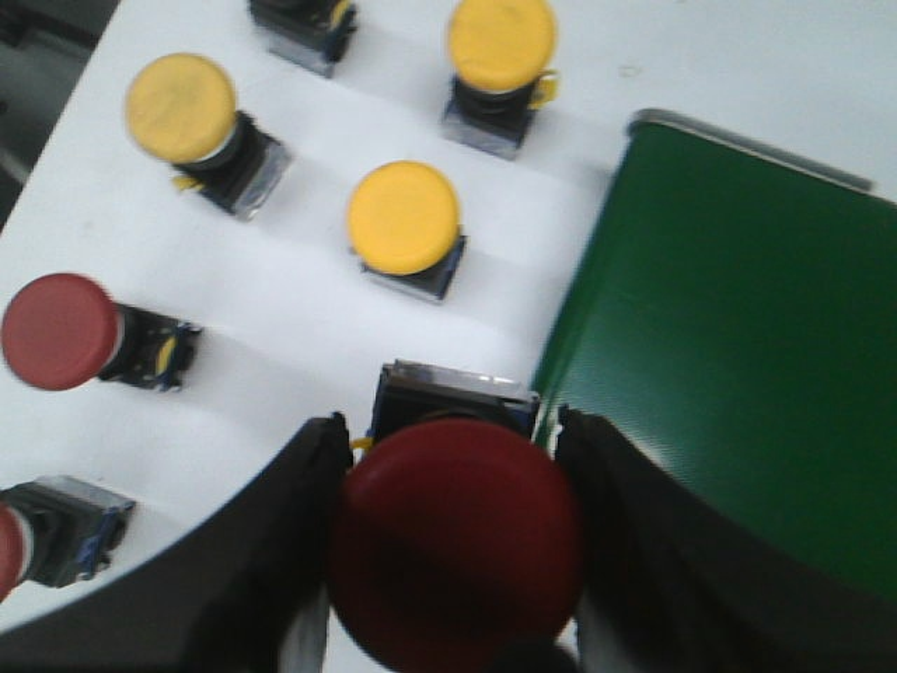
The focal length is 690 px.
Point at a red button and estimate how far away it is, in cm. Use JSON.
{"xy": [60, 321], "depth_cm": 22.5}
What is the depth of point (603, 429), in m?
0.11
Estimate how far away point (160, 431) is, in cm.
29.4
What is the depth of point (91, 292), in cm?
22.6
